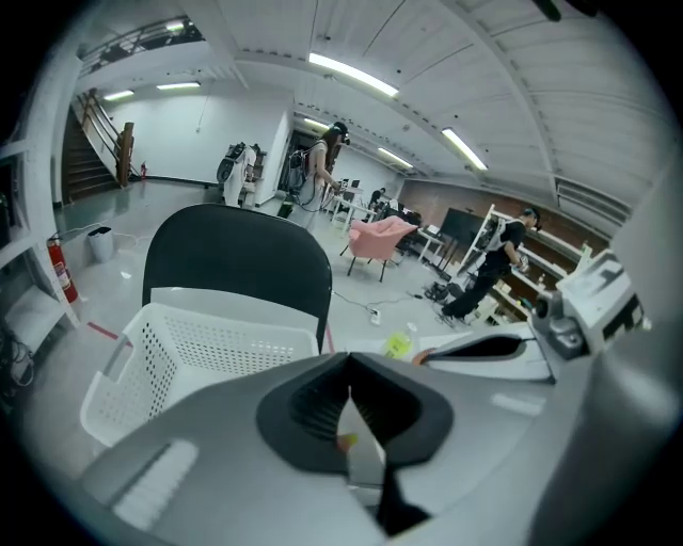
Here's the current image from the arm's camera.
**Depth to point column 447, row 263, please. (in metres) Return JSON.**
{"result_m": 3.711}

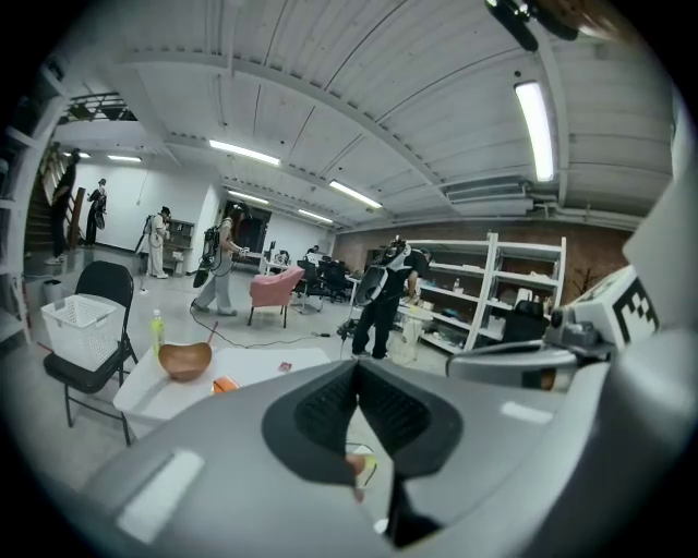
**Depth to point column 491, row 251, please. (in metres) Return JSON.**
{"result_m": 1.896}

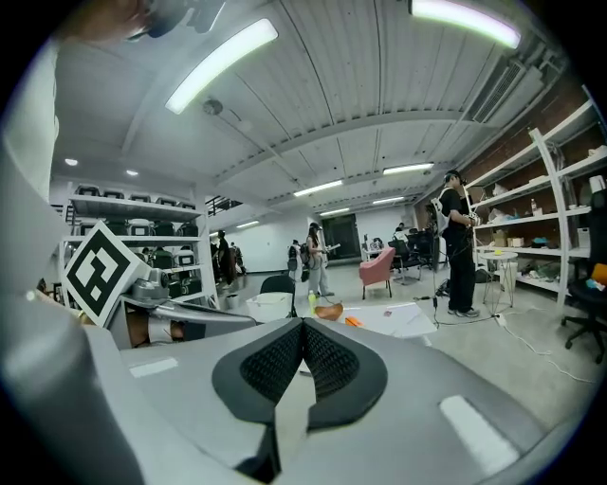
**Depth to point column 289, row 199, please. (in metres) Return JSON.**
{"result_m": 4.309}

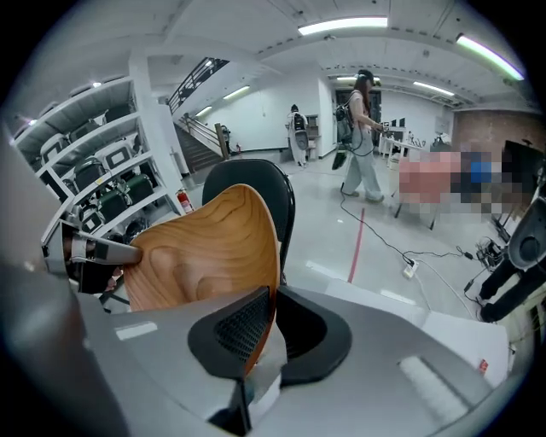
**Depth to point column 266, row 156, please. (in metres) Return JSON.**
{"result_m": 3.711}

